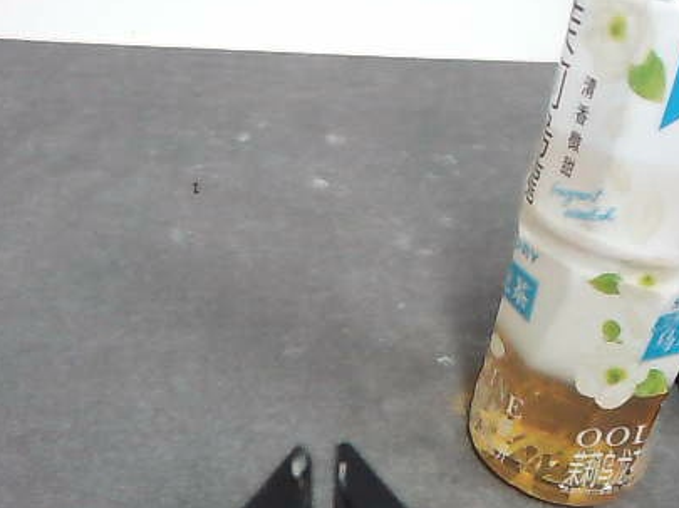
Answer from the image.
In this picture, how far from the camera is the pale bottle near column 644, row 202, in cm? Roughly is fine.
19cm.
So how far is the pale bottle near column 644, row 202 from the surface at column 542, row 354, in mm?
63mm.
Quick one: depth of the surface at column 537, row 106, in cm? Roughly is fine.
63cm.
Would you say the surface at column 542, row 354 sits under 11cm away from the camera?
No.
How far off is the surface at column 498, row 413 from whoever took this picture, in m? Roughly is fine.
0.27m.
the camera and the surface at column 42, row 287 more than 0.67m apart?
No.
